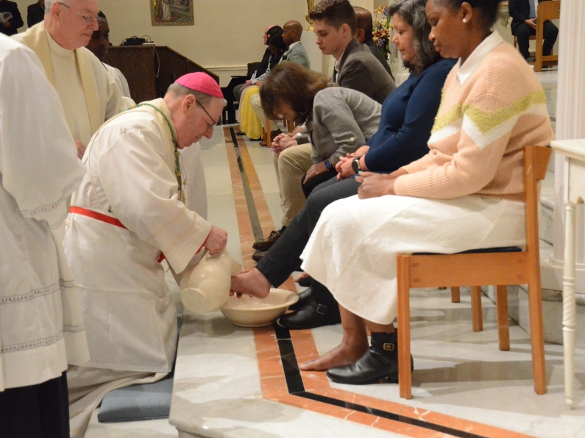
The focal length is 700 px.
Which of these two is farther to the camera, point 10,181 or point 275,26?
point 275,26

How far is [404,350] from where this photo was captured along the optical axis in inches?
92.5

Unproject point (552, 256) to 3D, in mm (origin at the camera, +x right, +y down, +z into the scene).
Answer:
(1043, 149, 2817)

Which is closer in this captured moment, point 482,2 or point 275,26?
point 482,2

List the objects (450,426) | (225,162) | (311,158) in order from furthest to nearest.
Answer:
(225,162) → (311,158) → (450,426)

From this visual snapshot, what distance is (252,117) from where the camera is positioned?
30.5 ft

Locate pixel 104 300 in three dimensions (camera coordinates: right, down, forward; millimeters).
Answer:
(-771, 334, 2862)

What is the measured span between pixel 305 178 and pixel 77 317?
1.97 m

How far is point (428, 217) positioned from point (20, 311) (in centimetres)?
130

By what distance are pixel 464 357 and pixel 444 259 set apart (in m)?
0.60

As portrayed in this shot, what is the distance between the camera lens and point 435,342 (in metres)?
2.92

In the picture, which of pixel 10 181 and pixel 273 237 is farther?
pixel 273 237

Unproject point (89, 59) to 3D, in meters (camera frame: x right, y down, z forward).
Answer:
(-1.10, -0.86, 3.76)

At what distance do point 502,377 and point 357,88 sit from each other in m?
1.90

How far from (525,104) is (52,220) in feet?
4.86

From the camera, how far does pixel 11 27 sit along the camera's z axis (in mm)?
8972

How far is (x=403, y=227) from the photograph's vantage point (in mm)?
2355

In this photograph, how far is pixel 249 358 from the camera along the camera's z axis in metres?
2.87

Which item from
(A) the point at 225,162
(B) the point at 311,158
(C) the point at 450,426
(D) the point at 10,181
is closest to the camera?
(D) the point at 10,181

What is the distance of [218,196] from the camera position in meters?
6.06

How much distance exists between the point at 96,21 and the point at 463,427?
8.13 ft

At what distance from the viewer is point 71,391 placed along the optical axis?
9.35 ft

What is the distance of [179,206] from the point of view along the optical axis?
2.82 metres
